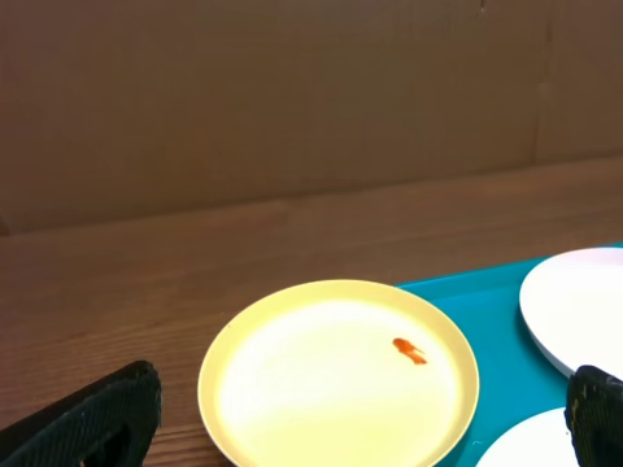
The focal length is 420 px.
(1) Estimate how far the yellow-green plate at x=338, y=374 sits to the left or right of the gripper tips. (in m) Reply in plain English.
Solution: Around 0.018 m left.
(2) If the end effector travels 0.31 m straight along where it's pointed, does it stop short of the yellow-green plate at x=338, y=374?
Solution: No
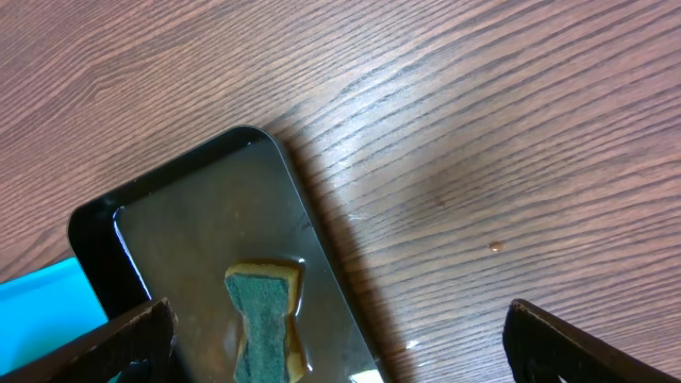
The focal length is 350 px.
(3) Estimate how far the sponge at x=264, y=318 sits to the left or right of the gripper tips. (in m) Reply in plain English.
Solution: Around 0.054 m left.
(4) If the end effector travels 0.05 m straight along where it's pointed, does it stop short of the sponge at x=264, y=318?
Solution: Yes
